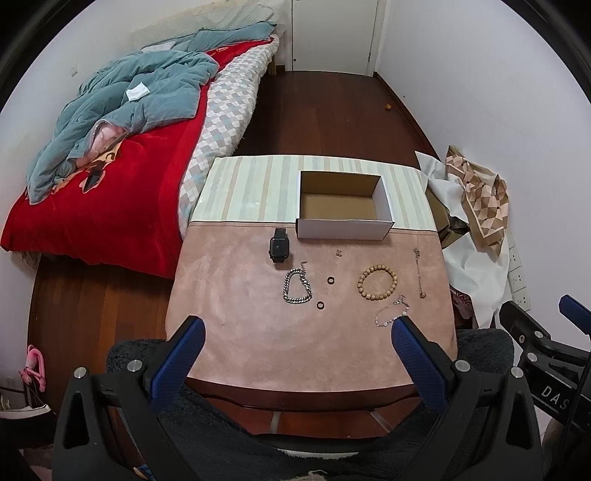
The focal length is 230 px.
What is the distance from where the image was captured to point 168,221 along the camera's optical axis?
462 mm

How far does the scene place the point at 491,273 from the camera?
66.7cm

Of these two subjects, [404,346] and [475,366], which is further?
[475,366]

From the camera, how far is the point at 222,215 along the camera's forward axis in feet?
1.560

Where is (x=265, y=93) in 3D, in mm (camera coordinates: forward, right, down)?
(1552, -266, -1314)

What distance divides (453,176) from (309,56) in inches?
75.47

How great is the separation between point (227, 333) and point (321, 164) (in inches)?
17.51

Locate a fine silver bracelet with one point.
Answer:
[392, 311]

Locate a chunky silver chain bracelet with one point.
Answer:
(297, 286)

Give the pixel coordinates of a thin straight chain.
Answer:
(419, 272)

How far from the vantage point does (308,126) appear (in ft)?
4.339

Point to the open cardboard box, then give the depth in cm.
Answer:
(343, 228), 41.5 cm

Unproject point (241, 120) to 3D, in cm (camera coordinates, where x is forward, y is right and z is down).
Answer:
(65.9, -19.0, -44.0)

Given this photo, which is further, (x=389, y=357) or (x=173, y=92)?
(x=173, y=92)

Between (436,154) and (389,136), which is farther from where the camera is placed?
(389,136)

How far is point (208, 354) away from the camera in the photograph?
1.150 ft

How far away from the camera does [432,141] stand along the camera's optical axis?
3.801 feet

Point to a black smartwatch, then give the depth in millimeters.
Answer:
[279,250], 393 millimeters

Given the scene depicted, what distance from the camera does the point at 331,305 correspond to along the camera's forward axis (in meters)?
0.395

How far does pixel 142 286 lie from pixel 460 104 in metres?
1.845

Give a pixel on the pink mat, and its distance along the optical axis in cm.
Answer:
(229,296), 39.9 cm

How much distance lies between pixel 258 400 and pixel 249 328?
0.438 feet

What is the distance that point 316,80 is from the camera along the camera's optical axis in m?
1.703
